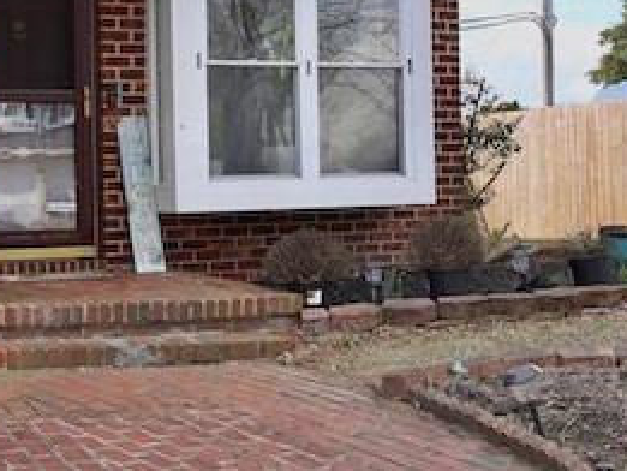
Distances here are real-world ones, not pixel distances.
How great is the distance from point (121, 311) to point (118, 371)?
1.60 feet

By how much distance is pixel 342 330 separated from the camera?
781 centimetres

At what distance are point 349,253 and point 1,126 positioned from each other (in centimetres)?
260

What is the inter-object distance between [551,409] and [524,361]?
95 centimetres

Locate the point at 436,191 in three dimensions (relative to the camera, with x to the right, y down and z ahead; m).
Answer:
(0.96, -0.35, 9.94)

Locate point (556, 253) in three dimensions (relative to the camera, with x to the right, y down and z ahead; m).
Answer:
(2.18, 0.16, 11.36)

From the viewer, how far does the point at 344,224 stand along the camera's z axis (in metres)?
9.94

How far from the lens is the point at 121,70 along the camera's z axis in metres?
9.41

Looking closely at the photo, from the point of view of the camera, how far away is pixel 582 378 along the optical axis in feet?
20.2

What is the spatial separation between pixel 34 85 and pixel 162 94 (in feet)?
3.01

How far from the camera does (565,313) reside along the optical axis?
8.56m

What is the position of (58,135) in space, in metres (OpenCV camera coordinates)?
(-1.82, -0.72, 9.40)

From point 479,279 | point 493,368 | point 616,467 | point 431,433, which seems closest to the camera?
point 616,467

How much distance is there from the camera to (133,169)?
9327 millimetres

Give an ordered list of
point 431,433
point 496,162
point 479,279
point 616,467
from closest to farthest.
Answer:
point 616,467 < point 431,433 < point 479,279 < point 496,162

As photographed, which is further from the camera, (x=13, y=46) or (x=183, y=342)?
(x=13, y=46)

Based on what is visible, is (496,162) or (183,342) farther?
(496,162)

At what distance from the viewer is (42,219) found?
9334mm

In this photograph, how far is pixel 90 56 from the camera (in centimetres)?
942

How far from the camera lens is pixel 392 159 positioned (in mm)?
9681

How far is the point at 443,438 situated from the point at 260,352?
6.76 ft

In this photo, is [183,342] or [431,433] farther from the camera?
[183,342]

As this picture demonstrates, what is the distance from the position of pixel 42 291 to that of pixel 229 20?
250 centimetres
